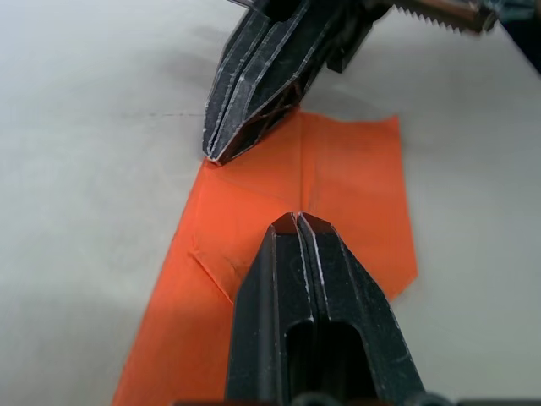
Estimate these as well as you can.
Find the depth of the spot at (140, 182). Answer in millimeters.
109 millimeters

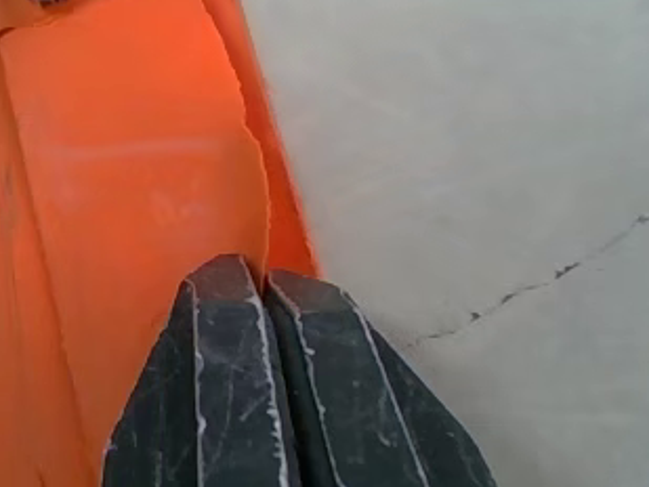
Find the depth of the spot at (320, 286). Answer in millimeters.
87 millimeters

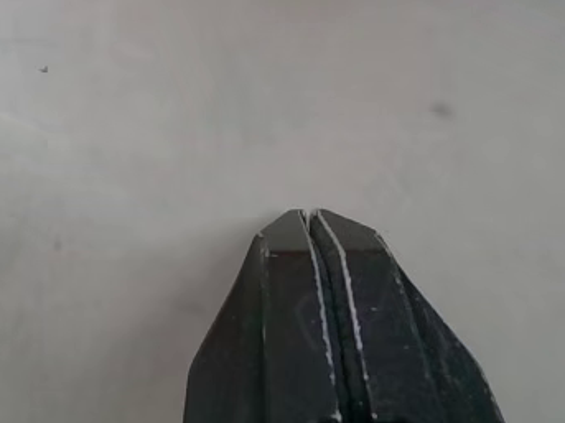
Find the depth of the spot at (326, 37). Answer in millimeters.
124 millimeters

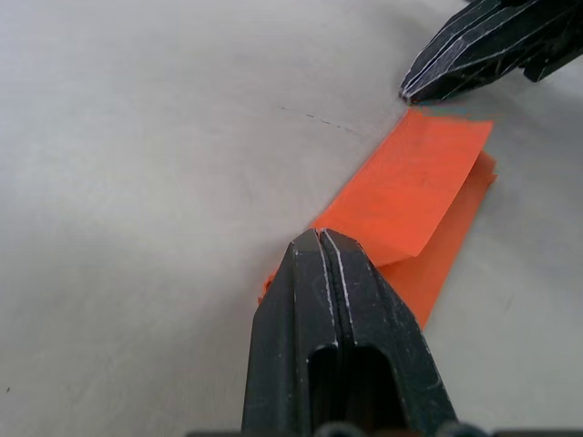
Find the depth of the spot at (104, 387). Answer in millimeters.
75 millimeters

